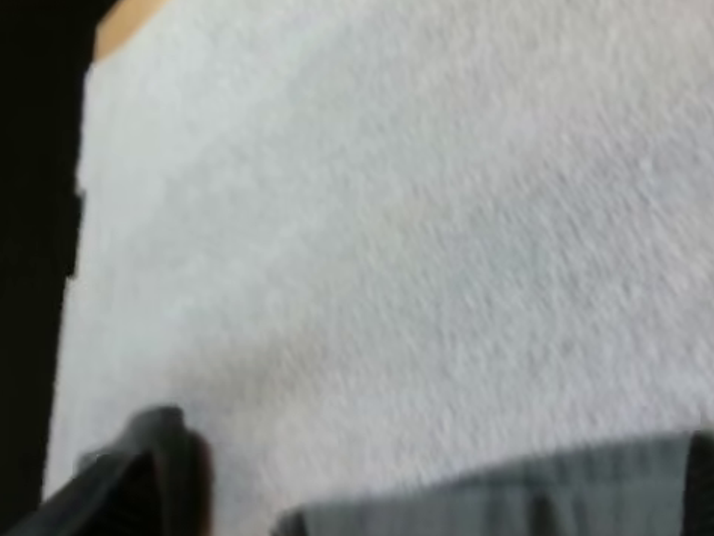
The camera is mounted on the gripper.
(1) Determine whether the surface at (147, 406) or the surface at (430, 298) is closer to the camera.
Solution: That would be the surface at (430, 298).
(2) What distance separates the surface at (409, 361) from the camera?
Solution: I'd say 13.7 inches.
(3) i need the depth for the surface at (488, 418)
Solution: Looks like 12.1 inches.
(4) whether the surface at (190, 476) is farther from the viewer than the surface at (456, 491)
Solution: Yes.
